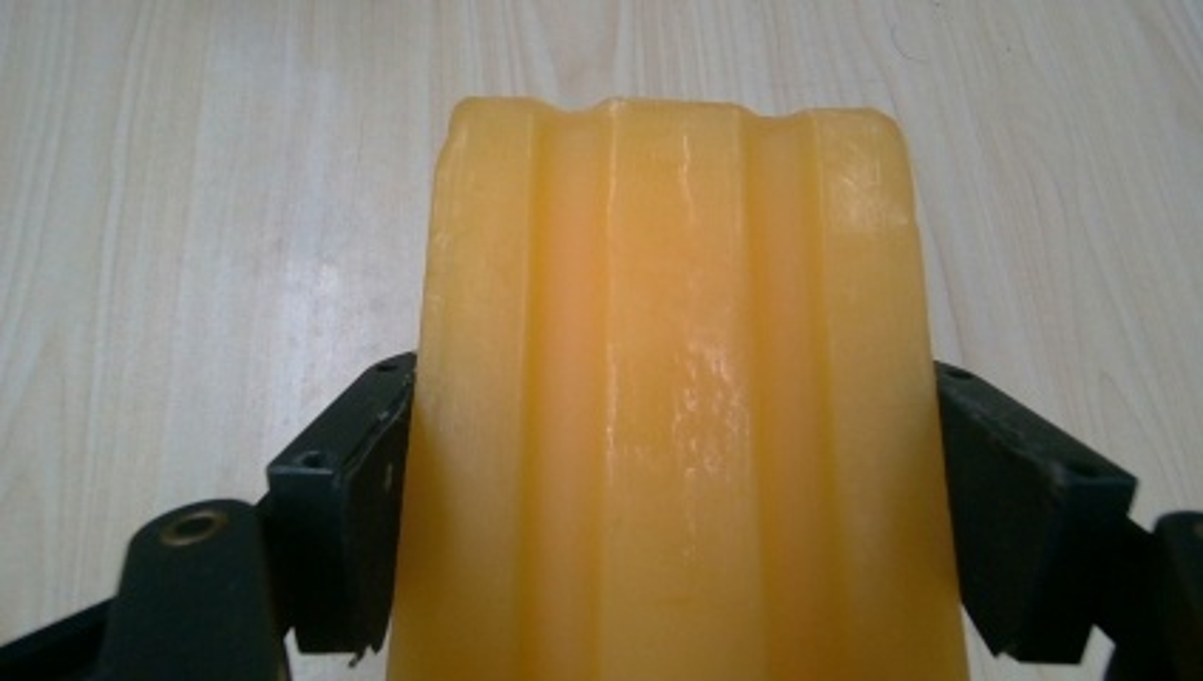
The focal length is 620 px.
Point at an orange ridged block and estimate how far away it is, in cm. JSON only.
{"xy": [673, 523], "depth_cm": 7.3}
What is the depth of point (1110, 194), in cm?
23.9
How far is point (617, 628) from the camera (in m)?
0.07
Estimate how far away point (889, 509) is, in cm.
7.5
